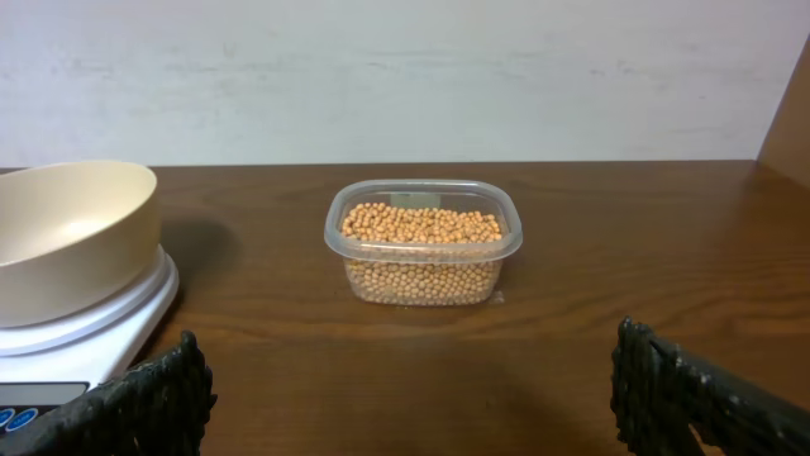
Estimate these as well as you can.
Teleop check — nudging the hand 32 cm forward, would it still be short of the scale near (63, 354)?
no

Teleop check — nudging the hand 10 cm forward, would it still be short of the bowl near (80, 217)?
yes

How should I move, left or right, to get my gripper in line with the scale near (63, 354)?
left

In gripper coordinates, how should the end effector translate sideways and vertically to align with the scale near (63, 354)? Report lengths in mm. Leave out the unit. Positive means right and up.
[-234, -125]

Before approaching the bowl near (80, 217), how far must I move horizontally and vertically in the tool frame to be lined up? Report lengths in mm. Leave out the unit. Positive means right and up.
[-291, -74]

